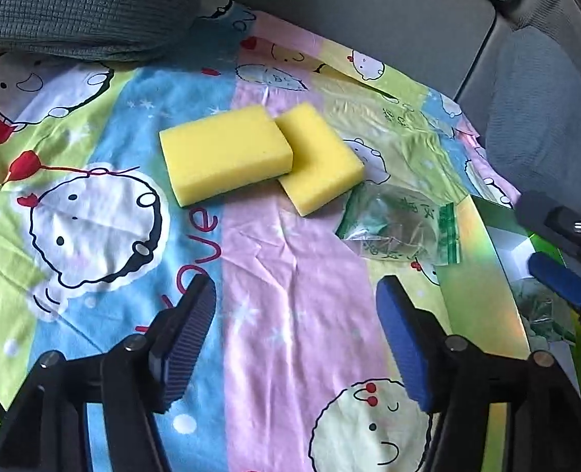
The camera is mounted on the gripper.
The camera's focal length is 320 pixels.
At which pixel can you see the green-rimmed white box, and how far away, in centimetres? Don't guess: give 'NOT_FOUND' if it isn't shown.

513,251, 35 centimeters

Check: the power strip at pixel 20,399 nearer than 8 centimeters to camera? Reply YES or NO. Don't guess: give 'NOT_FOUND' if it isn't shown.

NOT_FOUND

What's the range from the camera to the cartoon-print cloth at pixel 280,302 (centimetres)? A rough figure will do. Don't guess: give 'NOT_FOUND' if it isn't shown.

20 centimeters

